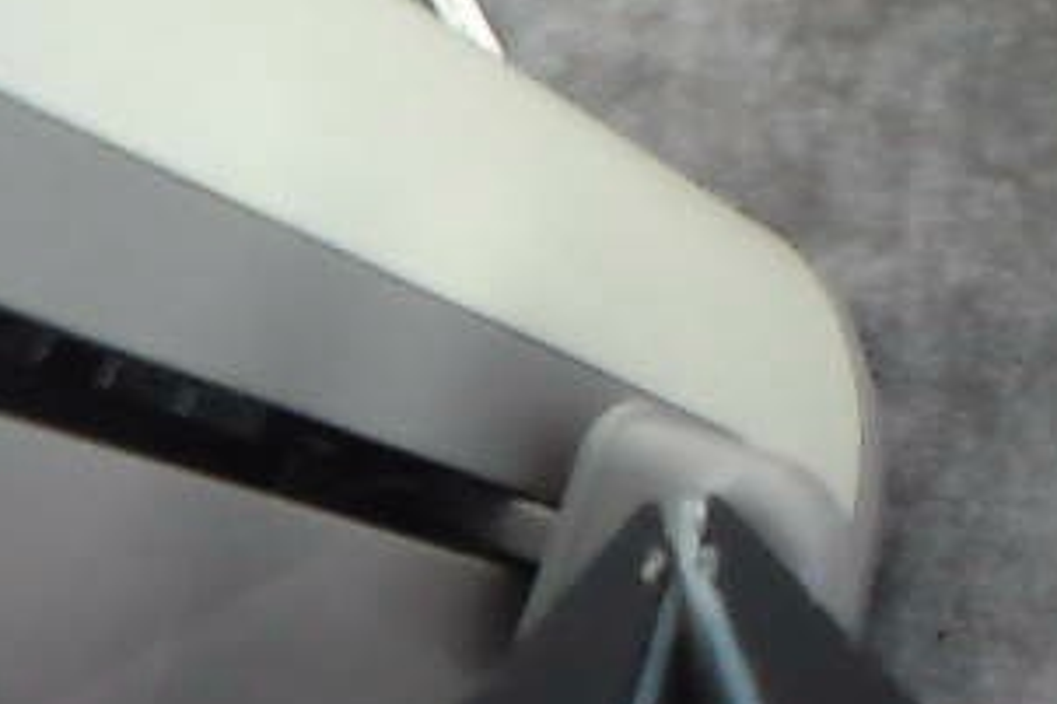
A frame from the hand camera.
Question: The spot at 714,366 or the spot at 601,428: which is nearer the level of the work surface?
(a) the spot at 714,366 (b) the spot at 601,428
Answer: a

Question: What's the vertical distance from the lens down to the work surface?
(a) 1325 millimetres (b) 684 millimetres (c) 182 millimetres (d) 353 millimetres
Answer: c

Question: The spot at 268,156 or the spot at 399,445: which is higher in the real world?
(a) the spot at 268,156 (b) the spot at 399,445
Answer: a

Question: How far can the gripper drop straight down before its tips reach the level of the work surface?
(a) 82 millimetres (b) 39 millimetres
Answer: a

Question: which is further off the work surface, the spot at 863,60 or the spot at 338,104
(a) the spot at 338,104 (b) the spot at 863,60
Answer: a

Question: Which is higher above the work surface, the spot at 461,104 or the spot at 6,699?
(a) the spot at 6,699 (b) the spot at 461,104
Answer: a

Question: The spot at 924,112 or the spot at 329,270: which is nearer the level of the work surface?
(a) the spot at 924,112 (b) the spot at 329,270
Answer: a

